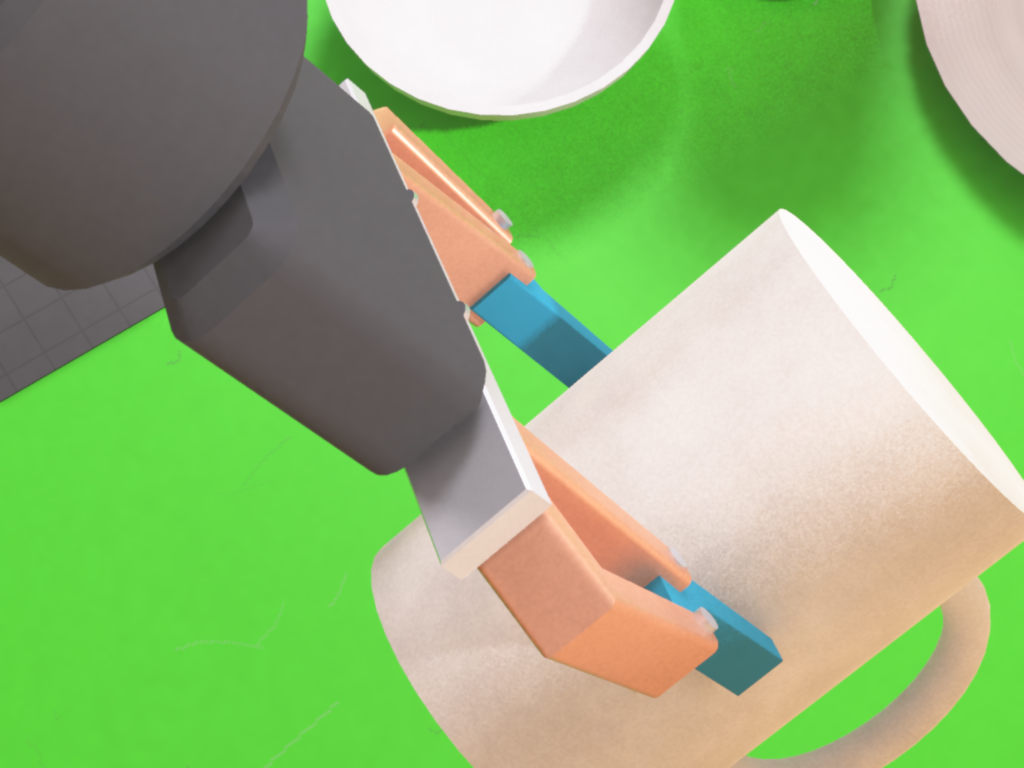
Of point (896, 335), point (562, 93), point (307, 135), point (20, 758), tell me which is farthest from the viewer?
point (562, 93)

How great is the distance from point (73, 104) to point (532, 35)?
1.283 ft

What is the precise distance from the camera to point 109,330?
2.054 feet

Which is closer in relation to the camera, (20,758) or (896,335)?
(896,335)

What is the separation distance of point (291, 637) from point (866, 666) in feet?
0.542

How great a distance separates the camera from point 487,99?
645 millimetres

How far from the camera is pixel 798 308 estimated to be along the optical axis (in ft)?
1.231

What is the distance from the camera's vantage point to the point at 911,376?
0.387 meters

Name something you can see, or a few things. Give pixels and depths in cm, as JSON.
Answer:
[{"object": "mug", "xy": [764, 514], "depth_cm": 37.4}]

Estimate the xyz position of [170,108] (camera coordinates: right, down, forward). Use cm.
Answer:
(-4.7, -3.8, 28.7)

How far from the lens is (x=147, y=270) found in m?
0.633

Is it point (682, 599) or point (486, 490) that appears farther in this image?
point (682, 599)

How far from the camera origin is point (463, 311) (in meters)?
0.339

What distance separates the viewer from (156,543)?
1.981 ft

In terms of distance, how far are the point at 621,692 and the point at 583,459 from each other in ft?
0.145

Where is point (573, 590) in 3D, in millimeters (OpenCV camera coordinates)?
(9, 31, 313)

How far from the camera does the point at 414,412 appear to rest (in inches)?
12.43

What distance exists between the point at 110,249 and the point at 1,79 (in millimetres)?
33
